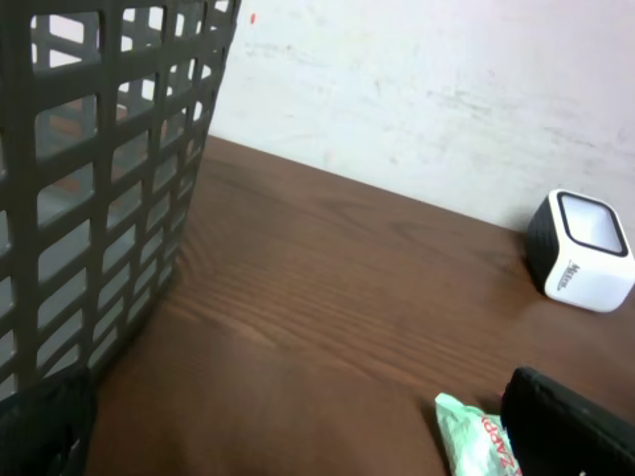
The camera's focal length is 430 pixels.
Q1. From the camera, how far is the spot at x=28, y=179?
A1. 0.110 meters.

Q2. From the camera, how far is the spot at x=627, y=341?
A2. 0.458 meters.

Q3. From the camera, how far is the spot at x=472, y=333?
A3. 0.400 meters.

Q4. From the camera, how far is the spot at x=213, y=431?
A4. 0.255 meters.

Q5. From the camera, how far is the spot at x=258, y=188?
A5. 0.522 meters.

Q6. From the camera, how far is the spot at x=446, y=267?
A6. 0.486 meters.

